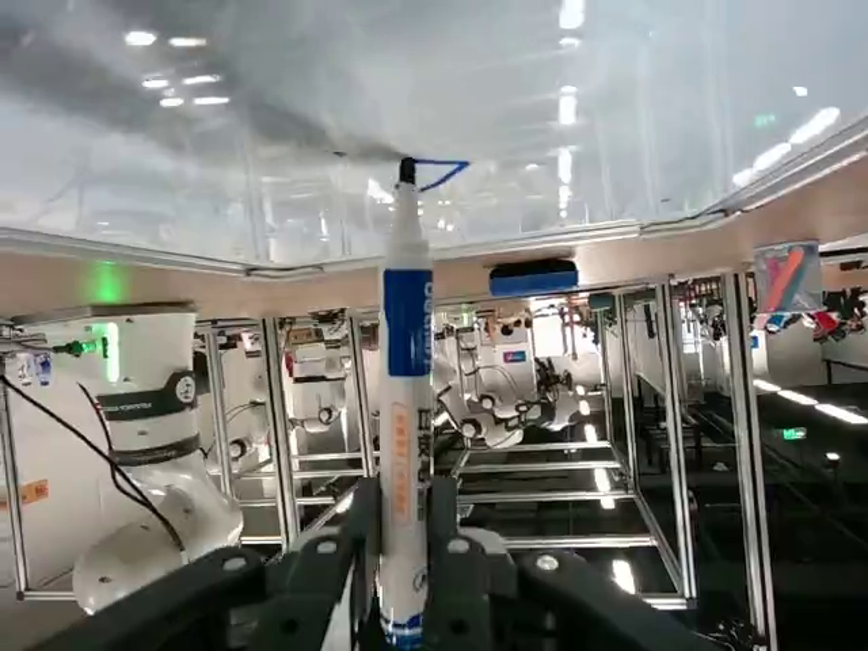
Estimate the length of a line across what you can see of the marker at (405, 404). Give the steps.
Actual size ~ 1.3 cm
Edges: (381, 404), (431, 404)
Size in the image = 431 - 381 = 50 px
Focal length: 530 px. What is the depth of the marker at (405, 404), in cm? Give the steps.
Depth = focal length * actual size / size in the image = 530 * 1.3 / 50 = 13.8 cm
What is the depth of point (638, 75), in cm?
10.8
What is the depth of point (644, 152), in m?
0.166
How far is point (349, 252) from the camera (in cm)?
32.5
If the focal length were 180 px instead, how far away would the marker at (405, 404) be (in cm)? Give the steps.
Depth = focal length * actual size / size in the image = 180 * 1.3 / 50 = 4.7 cm
